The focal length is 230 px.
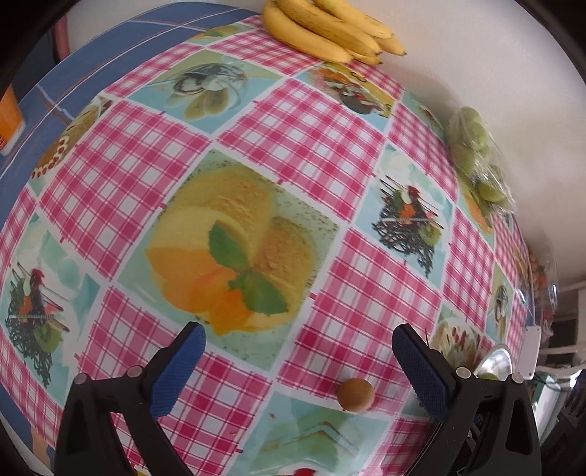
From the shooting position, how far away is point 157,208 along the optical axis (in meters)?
0.13

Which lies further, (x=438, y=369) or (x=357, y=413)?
(x=357, y=413)

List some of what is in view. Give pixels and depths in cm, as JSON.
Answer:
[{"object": "small brown fruit", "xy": [355, 395], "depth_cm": 12.3}]

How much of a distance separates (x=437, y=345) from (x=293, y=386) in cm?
14.9

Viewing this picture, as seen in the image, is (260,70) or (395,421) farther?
(260,70)

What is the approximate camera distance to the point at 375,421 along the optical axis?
0.472 ft

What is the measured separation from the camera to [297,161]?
0.543 feet

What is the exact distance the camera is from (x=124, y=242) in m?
0.11

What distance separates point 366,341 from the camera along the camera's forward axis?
0.15 metres

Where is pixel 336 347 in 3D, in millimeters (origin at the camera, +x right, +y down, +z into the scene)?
(27, 62, 147)

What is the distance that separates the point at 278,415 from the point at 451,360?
189 mm

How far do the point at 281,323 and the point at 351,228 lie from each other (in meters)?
0.09

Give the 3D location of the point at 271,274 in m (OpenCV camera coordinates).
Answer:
(-0.016, 0.010, 0.143)

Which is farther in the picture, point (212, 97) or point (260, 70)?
point (260, 70)

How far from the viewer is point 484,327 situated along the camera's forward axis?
0.21 metres

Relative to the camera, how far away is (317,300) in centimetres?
14.9

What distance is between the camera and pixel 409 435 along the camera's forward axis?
0.494ft

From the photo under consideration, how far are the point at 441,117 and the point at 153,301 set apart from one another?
48.5 centimetres
